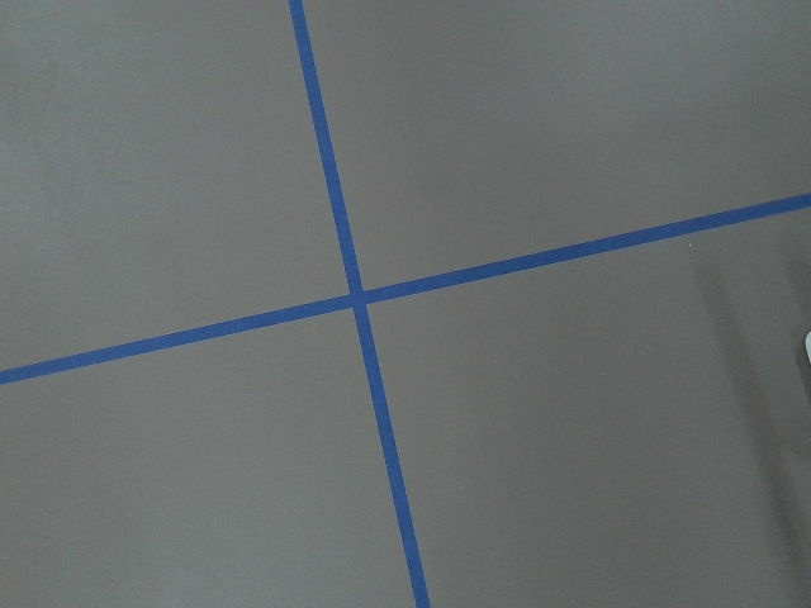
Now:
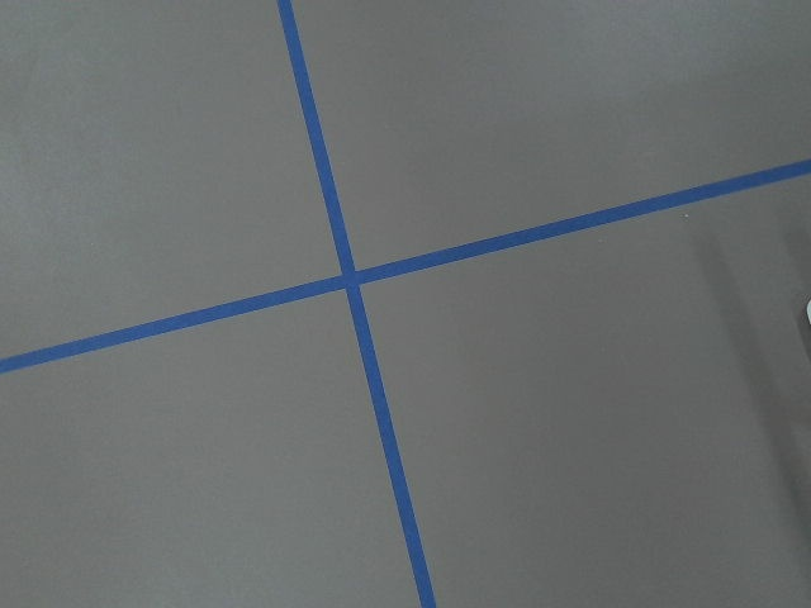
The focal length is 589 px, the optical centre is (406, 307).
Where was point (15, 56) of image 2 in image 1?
[36, 69]
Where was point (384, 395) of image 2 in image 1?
[387, 412]
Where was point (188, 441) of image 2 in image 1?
[200, 449]
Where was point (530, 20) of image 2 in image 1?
[542, 44]
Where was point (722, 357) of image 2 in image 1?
[718, 385]
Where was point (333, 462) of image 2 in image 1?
[338, 474]
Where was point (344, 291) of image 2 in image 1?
[351, 310]
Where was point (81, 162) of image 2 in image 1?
[100, 177]
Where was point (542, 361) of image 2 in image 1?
[542, 384]
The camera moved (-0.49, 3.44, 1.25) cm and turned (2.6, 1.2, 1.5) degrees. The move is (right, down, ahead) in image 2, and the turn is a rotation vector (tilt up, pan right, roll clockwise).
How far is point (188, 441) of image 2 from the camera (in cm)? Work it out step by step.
Match in image 1: (200, 449)
Lens distortion: small
With the camera's turn undone = (200, 449) rotated by (-2.6, -1.2, -1.5) degrees = (188, 484)
Shift in y = 484 - 441 = 43 px
Pixels from centre = 484 - 307 = 177 px
Depth = (focal length * move down - pixels from centre * move ahead) / shift = (589 * 3.44 - 177 * 1.25) / 43 = (2026.16 - 221.25) / 43 = 1804.91 / 43 = 42.0 cm
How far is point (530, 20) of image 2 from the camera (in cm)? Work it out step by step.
Match in image 1: (542, 44)
Lens distortion: small
With the camera's turn undone = (542, 44) rotated by (-2.6, -1.2, -1.5) degrees = (520, 73)
Shift in y = 73 - 20 = 53 px
Pixels from centre = 73 - 307 = -234 px
Depth = (focal length * move down - pixels from centre * move ahead) / shift = (589 * 3.44 - (-234) * 1.25) / 53 = (2026.16 - (-292.5)) / 53 = 2318.66 / 53 = 43.7 cm
